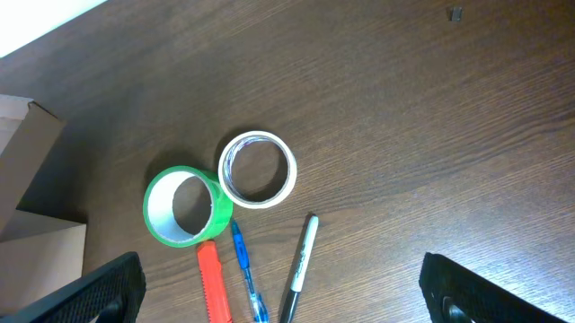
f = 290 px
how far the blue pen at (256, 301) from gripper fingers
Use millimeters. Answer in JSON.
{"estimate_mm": 277}
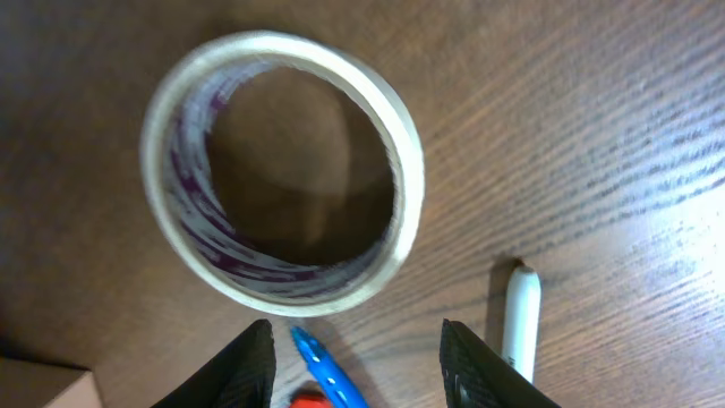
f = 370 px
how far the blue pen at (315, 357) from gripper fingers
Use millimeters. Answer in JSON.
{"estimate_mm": 73}
